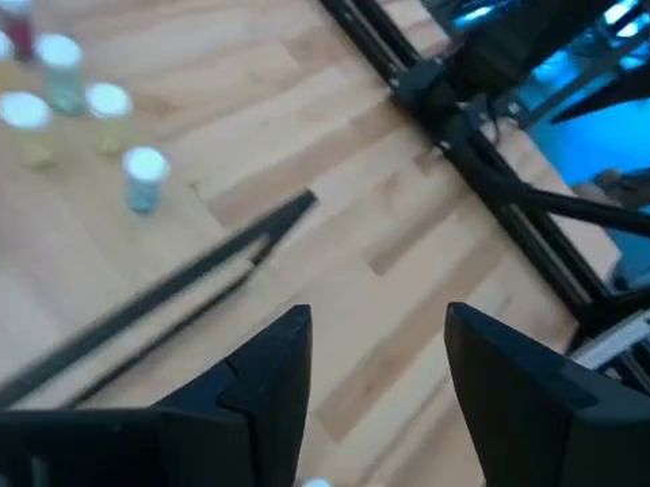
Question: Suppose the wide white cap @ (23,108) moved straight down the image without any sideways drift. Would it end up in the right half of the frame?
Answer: no

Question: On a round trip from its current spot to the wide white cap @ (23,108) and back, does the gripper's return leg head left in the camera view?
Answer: no

